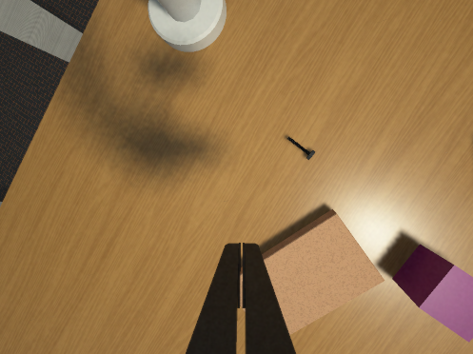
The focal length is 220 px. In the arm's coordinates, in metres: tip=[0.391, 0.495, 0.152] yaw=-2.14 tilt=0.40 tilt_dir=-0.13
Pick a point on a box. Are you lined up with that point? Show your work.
Box: at (317, 271)
Spot straight below the gripper: (265, 194)
Gap right in the image ≈ 0.058 m
Gap up in the image ≈ -0.078 m
Image right, in the arm's axes = (cos(yaw), sin(yaw)) = (cos(-2.14), sin(-2.14)) = (-0.539, -0.842)
Image up, in the arm's axes = (-sin(yaw), cos(yaw)) = (0.842, -0.539)
Move = gap right * image right + gap up * image up = 0.058 * (-0.539, -0.842) + (-0.078) * (0.842, -0.539) = (-0.097, -0.007) m
New position = tip + move = (0.391, 0.495) + (-0.097, -0.007) = (0.294, 0.488) m
Distance to move = sqrt((-0.097)^2 + (-0.007)^2) = 0.097 m
Lined up (within 0.02 m)? 0.097 >= 0.02, so no
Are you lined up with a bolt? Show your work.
Bolt: at (302, 148)
Spot straight below the gripper: (265, 194)
Gap right in the image ≈ 0.040 m
Gap up in the image ≈ 0.054 m
Image right, in the arm's axes = (cos(yaw), sin(yaw)) = (cos(-2.14), sin(-2.14)) = (-0.539, -0.842)
Image up, in the arm's axes = (-sin(yaw), cos(yaw)) = (0.842, -0.539)
Move = gap right * image right + gap up * image up = 0.040 * (-0.539, -0.842) + 0.054 * (0.842, -0.539) = (0.024, -0.063) m
New position = tip + move = (0.391, 0.495) + (0.024, -0.063) = (0.415, 0.432) m
Distance to move = sqrt(0.024^2 + (-0.063)^2) = 0.067 m
Lined up (within 0.02 m)? 0.067 >= 0.02, so no
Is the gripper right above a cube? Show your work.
Cube: at (447, 292)
Spot straight below the gripper: (265, 194)
Gap right in the image ≈ 0.166 m
Gap up in the image ≈ -0.074 m
Image right, in the arm's axes = (cos(yaw), sin(yaw)) = (cos(-2.14), sin(-2.14)) = (-0.539, -0.842)
Image up, in the arm's axes = (-sin(yaw), cos(yaw)) = (0.842, -0.539)
Move = gap right * image right + gap up * image up = 0.166 * (-0.539, -0.842) + (-0.074) * (0.842, -0.539) = (-0.152, -0.100) m
New position = tip + move = (0.391, 0.495) + (-0.152, -0.100) = (0.239, 0.395) m
Distance to move = sqrt((-0.152)^2 + (-0.100)^2) = 0.182 m
Lined up (within 0.02 m)? 0.182 >= 0.02, so no
